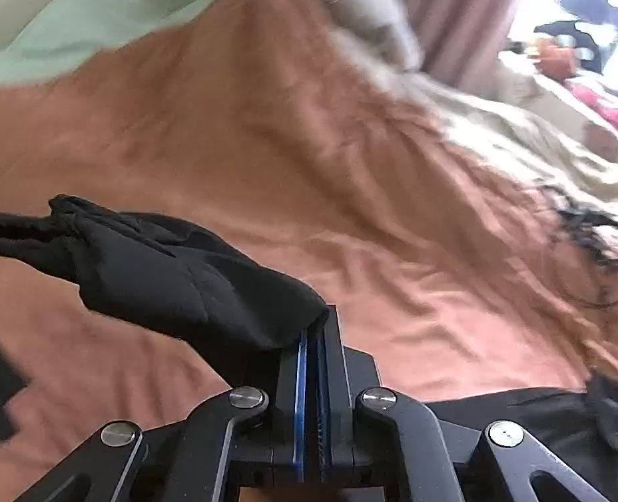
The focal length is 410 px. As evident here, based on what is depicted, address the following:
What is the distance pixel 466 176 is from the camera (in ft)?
2.075

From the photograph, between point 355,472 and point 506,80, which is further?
point 506,80

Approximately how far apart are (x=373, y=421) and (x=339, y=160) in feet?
1.692

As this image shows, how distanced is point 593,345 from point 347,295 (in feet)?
1.329

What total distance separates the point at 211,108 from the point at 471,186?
1.398 ft

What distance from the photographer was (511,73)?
1177 millimetres

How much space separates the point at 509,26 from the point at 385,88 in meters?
0.753

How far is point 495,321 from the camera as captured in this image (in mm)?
515

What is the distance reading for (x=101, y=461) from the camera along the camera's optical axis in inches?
2.29

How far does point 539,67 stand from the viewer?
1341 millimetres

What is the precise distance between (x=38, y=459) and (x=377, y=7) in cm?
89.1

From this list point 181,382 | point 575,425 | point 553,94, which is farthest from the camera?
point 553,94

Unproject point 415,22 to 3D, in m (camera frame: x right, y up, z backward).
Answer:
(0.356, 0.741, -1.160)

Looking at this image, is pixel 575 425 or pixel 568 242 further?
pixel 568 242

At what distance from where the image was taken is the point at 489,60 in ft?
3.761

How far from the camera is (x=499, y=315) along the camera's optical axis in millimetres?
524

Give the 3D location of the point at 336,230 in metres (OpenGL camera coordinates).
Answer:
(0.036, 0.027, -0.530)

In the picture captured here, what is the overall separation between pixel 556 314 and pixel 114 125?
0.685 metres

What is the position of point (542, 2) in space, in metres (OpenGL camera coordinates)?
(1.146, 1.169, -1.476)

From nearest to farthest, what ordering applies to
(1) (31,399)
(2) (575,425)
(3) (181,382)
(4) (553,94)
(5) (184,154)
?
(1) (31,399) → (3) (181,382) → (2) (575,425) → (5) (184,154) → (4) (553,94)

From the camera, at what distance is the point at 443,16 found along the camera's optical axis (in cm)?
111.2

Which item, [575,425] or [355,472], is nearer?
[355,472]

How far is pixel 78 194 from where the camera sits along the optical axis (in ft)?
1.281
